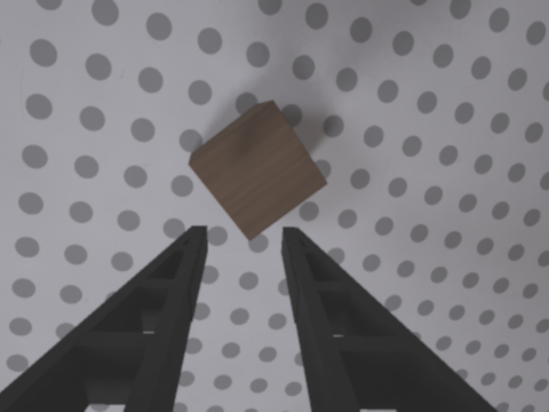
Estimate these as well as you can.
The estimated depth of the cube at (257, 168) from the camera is 14.5 centimetres.
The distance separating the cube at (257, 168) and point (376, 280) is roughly 13.3 centimetres.
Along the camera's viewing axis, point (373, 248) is 22.3 centimetres out.
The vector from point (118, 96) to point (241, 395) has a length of 21.3 centimetres.
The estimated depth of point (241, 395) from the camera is 23.1 centimetres.
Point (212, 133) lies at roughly 18.0 centimetres from the camera.
